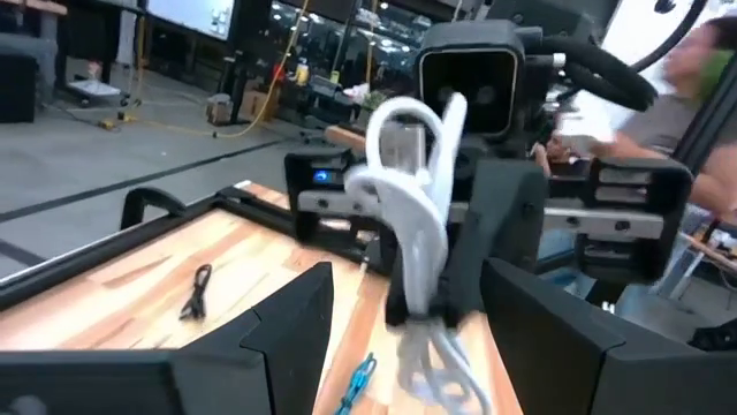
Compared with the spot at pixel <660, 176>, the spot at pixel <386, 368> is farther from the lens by 33 cm.
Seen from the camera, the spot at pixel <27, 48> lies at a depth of 281 cm.
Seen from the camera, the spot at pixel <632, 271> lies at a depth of 17 cm.
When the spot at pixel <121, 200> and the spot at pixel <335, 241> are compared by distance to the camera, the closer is the spot at pixel <335, 241>.
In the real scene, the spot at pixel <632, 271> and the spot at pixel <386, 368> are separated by 38 cm, point to point.
